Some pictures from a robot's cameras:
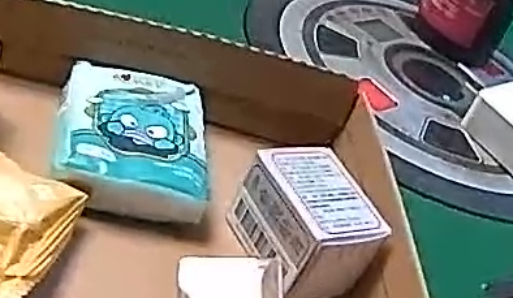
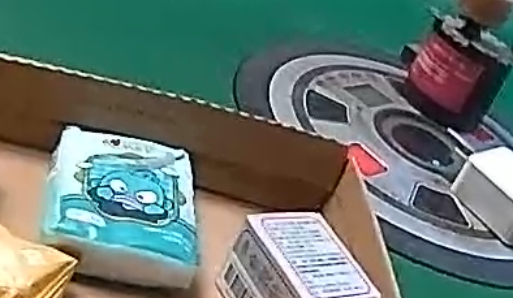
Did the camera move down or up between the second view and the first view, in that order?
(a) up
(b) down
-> b
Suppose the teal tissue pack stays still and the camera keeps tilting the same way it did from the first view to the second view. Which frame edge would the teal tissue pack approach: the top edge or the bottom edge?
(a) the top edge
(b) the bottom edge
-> b
